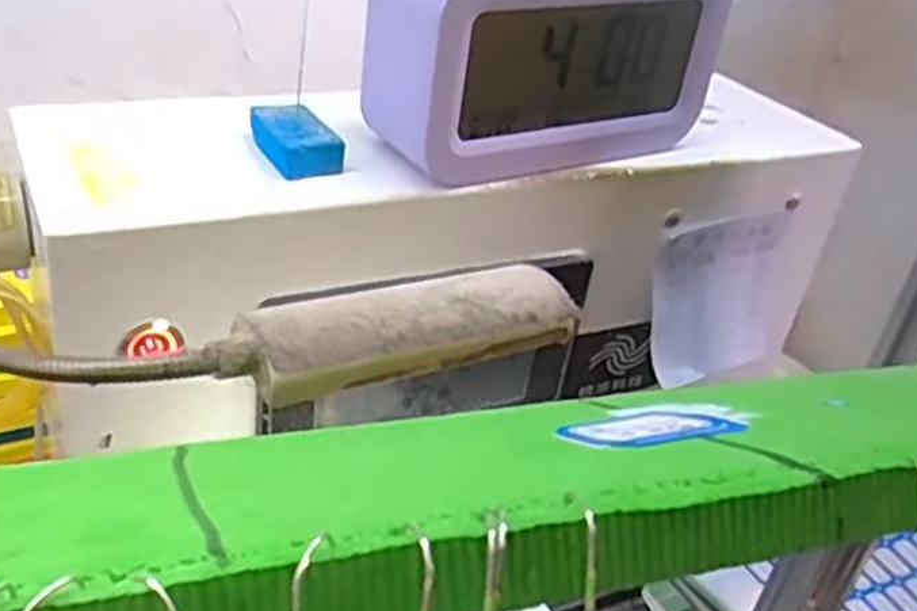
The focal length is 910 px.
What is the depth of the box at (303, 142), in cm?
33.0
